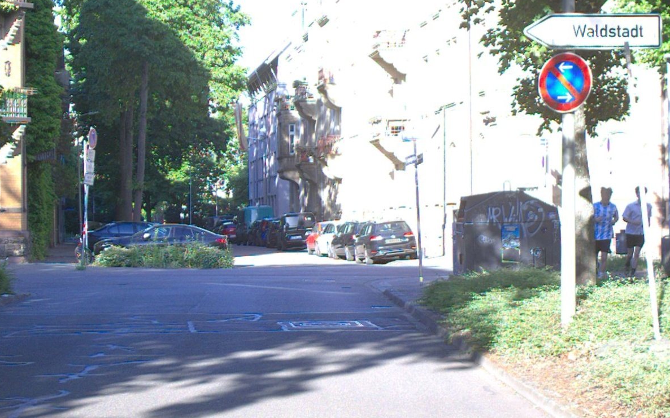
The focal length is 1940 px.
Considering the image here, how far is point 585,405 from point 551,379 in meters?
2.40

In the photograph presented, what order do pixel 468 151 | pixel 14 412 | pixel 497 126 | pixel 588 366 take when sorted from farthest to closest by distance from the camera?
pixel 468 151 > pixel 497 126 > pixel 588 366 > pixel 14 412

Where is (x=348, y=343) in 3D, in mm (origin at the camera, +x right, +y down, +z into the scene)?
(171, 1642, 23822)

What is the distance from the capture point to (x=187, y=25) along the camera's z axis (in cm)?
7898

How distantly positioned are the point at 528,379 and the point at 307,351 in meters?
5.09

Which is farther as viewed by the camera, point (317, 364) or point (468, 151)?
point (468, 151)

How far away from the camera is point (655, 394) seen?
45.6 feet

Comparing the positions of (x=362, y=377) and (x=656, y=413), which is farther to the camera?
(x=362, y=377)

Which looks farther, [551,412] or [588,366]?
[588,366]

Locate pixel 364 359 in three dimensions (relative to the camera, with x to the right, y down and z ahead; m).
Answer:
(0.32, 1.62, 20.93)

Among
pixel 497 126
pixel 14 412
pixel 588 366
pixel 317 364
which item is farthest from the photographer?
pixel 497 126

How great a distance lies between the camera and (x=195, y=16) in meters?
79.5

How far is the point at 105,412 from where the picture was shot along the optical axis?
600 inches

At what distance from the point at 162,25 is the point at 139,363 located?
58.3 metres

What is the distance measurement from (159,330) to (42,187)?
1452 inches

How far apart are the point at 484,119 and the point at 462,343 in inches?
1661

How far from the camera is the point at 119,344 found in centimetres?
2367

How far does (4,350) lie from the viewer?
910 inches

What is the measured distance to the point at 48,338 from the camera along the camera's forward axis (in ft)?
82.3

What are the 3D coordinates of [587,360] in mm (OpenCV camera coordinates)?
(2383, 1417, 18310)

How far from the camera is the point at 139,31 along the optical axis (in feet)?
256

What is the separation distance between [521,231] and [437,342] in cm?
855

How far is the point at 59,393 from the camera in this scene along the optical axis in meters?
16.9
